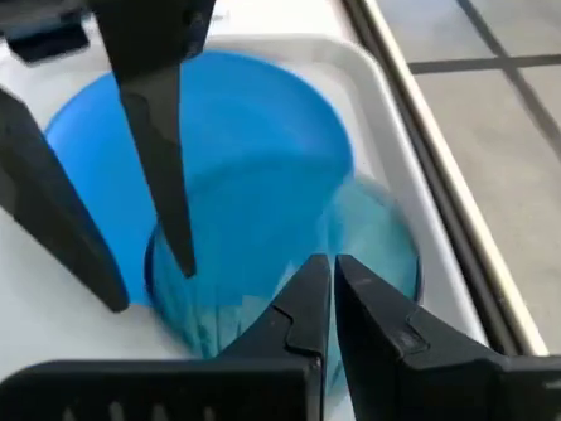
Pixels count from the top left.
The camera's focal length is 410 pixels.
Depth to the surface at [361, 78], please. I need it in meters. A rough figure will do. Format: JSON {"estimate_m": 0.40}
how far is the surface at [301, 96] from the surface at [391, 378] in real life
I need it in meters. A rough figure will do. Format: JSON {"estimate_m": 0.34}
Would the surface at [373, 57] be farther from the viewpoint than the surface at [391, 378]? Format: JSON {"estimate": true}
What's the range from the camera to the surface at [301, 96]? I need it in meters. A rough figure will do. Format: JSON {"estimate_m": 0.37}
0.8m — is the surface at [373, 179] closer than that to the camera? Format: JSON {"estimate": true}
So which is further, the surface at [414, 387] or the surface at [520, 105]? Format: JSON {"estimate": "surface at [520, 105]"}
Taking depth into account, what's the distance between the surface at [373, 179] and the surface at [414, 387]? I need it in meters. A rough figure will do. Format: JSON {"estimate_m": 0.30}
